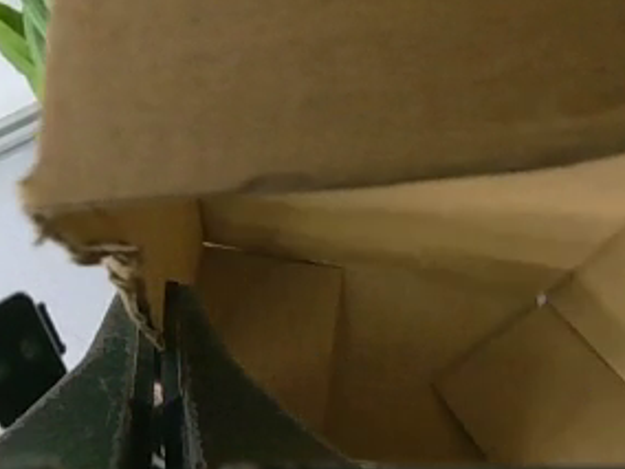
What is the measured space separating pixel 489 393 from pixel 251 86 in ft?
0.581

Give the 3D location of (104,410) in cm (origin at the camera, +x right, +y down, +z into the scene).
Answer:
(-2.2, 1.9, 9.0)

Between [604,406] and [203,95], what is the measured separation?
0.615 ft

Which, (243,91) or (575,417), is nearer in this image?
(243,91)

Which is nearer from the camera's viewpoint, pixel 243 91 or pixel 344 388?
pixel 243 91

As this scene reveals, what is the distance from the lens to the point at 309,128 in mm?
79

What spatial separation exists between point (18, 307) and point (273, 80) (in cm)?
25.6

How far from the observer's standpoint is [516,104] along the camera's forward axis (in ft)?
0.268

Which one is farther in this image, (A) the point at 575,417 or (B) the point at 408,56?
(A) the point at 575,417

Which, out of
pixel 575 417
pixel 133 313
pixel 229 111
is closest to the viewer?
pixel 229 111

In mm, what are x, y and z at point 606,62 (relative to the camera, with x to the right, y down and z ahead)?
(26, -16, 83)

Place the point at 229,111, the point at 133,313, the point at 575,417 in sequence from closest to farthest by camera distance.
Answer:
the point at 229,111 → the point at 133,313 → the point at 575,417

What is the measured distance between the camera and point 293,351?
227 mm

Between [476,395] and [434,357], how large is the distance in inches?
0.56

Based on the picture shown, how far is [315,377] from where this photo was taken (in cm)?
23.0

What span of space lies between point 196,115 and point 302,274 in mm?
152

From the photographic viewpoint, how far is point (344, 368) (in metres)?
0.237

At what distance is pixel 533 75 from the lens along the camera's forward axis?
82mm

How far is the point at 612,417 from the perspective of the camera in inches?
9.33

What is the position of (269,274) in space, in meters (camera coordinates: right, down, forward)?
(-0.012, 0.010, 0.223)

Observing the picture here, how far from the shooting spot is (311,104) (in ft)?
0.262

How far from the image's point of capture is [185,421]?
9.0 centimetres
